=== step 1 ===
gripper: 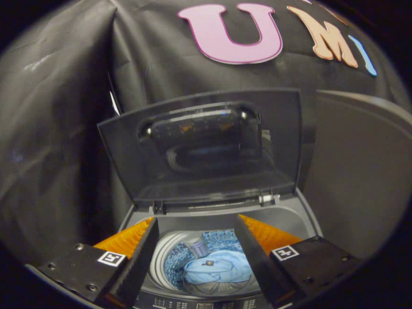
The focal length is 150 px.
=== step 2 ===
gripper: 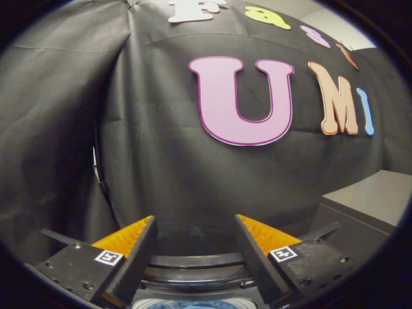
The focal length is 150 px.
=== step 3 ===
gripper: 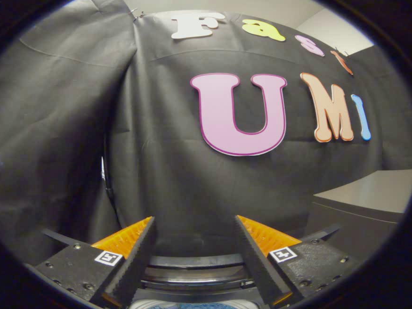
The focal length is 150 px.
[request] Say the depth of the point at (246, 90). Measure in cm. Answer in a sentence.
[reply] The point at (246, 90) sits 39.8 cm from the camera.
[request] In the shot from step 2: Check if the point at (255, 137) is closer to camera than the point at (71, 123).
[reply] No.
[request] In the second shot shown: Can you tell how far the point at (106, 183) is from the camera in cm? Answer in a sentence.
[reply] By my estimate, the point at (106, 183) is 31.8 cm from the camera.
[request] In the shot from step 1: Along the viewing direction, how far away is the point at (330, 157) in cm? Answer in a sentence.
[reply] The point at (330, 157) sits 40.9 cm from the camera.
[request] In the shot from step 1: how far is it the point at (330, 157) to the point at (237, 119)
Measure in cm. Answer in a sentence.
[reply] The distance from the point at (330, 157) to the point at (237, 119) is 43.3 cm.
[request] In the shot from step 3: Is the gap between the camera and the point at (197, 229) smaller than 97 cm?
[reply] Yes.
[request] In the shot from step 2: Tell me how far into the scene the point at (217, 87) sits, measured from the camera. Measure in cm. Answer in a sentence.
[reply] Along the camera's viewing axis, the point at (217, 87) is 34.3 cm out.
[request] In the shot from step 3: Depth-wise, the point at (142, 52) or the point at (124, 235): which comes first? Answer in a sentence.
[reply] Looking at the point at (142, 52) and the point at (124, 235), the camera sits closer to the point at (124, 235).
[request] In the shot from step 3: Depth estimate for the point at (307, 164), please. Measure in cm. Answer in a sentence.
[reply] The point at (307, 164) appears at a camera distance of 39.9 cm.
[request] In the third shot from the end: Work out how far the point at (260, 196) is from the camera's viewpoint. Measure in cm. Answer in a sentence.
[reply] Relative to the camera, the point at (260, 196) sits at a depth of 28.0 cm.
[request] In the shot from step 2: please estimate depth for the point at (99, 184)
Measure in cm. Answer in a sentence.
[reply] The z-distance from the camera to the point at (99, 184) is 30.6 cm.
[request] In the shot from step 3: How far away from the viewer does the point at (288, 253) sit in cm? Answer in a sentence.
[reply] The distance from the camera to the point at (288, 253) is 6.2 cm.
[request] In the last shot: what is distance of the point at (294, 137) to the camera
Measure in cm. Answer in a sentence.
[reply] The distance between the lens and the point at (294, 137) is 39.7 cm.
